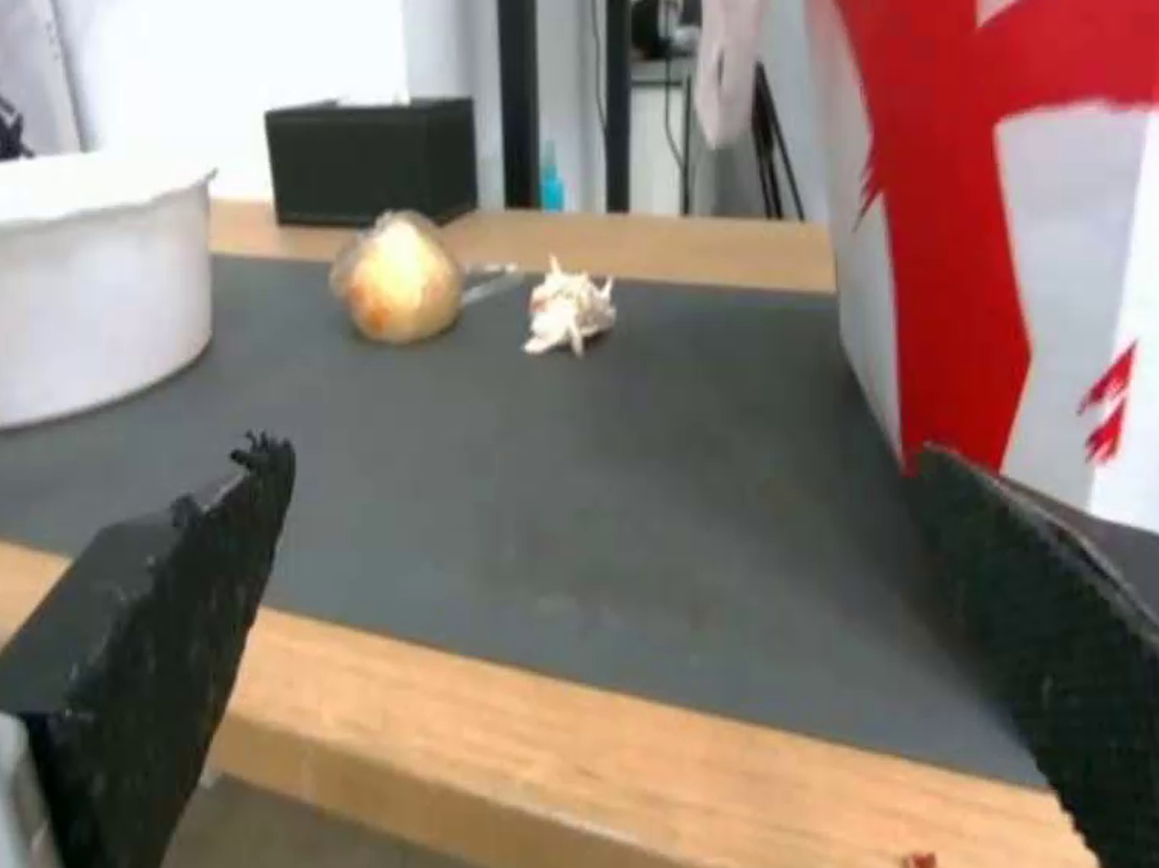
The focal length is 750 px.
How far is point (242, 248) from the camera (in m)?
0.79
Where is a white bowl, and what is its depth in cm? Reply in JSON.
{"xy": [0, 294], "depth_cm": 39.1}
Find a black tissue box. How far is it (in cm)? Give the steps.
Position in the image: (352, 164)
Endpoints: (271, 168), (475, 157)
Size in the image = sqrt((475 - 271)^2 + (168 - 157)^2) = 204 px
True size ≈ 22.8 cm
Distance from the camera = focal length * true size / size in the image = 750 * 22.8 / 204 = 83.8 cm
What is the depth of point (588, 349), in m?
0.50
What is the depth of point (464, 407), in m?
0.44
